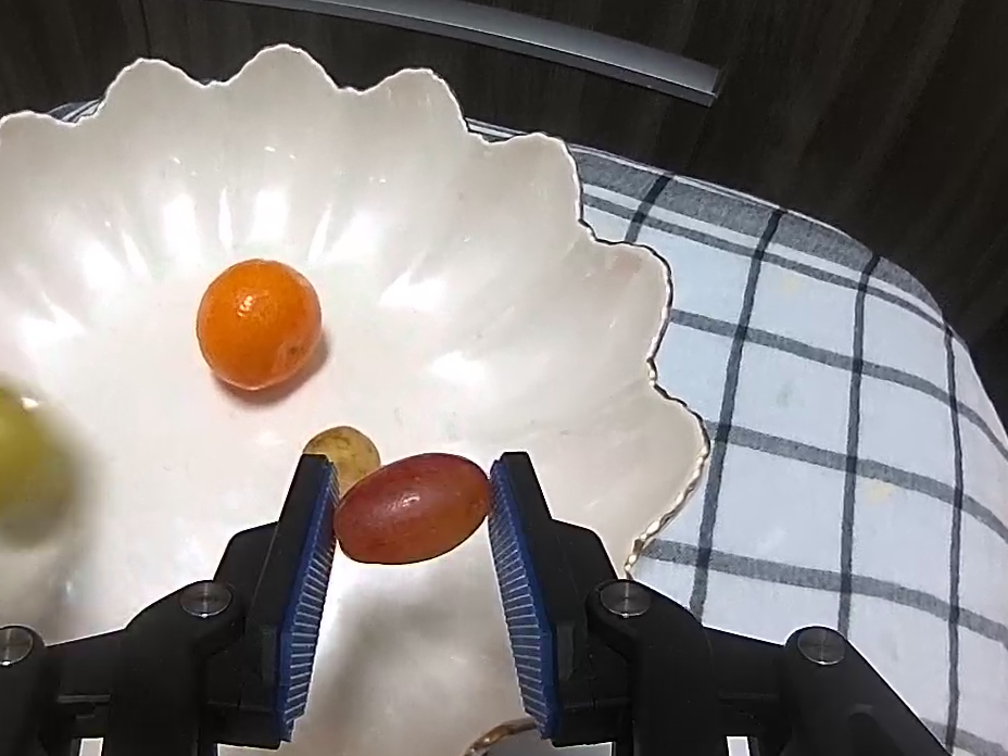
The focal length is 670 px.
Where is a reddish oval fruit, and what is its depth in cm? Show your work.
Position in the image: (417, 507)
Endpoints: (399, 459), (426, 559)
Apparent size = √((426 - 399)² + (559 - 459)²) = 104 px
Actual size ≈ 1.8 cm
Distance = focal length · actual size / apparent size = 670 · 1.8 / 104 = 11.6 cm
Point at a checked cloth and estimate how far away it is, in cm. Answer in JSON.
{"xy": [858, 503], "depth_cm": 21.7}
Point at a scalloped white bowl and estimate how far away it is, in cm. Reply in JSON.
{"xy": [484, 326], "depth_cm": 25.1}
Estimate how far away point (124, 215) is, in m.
0.265
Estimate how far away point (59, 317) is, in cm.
24.5
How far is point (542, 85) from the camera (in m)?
0.574
